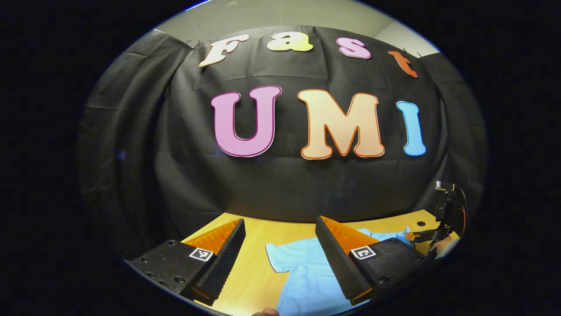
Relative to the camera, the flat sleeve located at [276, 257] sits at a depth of 31.9 centimeters.
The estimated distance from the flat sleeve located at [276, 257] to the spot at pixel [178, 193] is 61.7 centimeters.
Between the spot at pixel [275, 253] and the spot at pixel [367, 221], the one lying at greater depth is the spot at pixel [367, 221].
